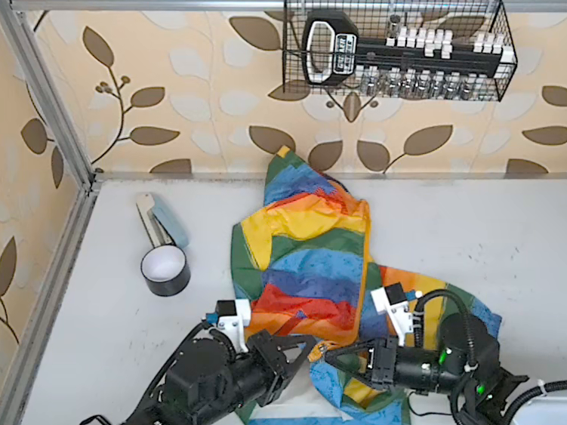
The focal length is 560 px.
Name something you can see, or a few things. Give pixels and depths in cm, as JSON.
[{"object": "black tape roll", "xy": [164, 269], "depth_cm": 107.7}]
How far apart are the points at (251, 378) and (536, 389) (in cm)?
33.8
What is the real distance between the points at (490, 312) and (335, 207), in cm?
35.2
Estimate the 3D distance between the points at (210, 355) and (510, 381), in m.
0.37
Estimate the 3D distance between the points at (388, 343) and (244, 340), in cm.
19.0
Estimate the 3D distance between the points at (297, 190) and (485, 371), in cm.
55.4
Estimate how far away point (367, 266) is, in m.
1.04
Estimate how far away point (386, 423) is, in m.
0.86
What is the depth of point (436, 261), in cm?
109.0
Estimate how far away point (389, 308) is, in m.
0.78
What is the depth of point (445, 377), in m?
0.72
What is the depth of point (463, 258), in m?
1.10
